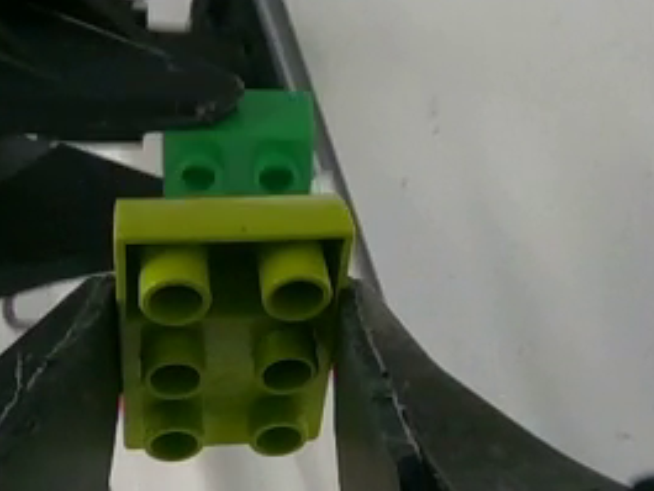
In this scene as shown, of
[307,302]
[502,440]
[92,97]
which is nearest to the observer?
[502,440]

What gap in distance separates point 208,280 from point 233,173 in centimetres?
6.9

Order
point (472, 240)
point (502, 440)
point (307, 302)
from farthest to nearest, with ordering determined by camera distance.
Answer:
point (472, 240)
point (307, 302)
point (502, 440)

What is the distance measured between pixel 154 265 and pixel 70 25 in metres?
0.104

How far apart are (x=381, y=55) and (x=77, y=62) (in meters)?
0.282

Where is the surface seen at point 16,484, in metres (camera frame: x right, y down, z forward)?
(-0.027, 0.020, 0.082)

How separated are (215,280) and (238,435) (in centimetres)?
2.9

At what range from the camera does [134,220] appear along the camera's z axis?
0.132 meters

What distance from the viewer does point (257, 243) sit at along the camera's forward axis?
0.447 feet

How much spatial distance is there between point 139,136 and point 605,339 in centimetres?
20.6

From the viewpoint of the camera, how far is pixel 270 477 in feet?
2.003

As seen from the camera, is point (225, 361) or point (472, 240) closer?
point (225, 361)

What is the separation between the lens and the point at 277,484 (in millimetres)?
603

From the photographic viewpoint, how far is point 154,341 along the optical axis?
0.137 m

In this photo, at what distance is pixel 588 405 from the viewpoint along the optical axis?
352 millimetres

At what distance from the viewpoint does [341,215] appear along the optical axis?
0.135 meters

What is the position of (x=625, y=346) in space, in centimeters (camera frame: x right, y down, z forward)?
(10.0, 3.3, 33.5)

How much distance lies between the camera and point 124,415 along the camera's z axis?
14.5 centimetres

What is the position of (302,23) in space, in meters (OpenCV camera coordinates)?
(-0.014, -0.125, 0.540)

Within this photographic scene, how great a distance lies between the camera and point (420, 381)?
10.1 cm

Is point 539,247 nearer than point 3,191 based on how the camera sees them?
No
